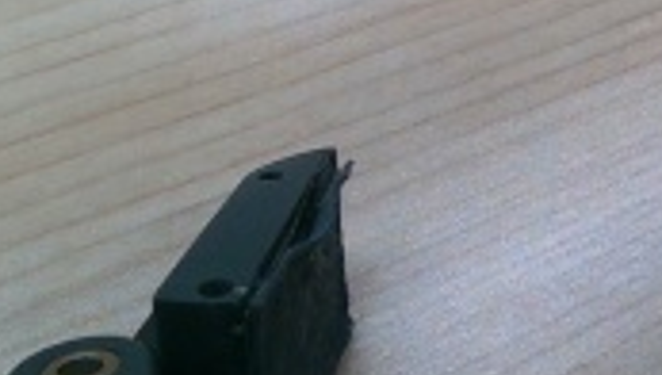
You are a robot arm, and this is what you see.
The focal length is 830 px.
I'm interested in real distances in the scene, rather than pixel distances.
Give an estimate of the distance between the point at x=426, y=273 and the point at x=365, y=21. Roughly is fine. ~2 inches
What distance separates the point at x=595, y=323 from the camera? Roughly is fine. ~4 inches
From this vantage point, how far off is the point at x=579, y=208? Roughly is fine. ~5 inches
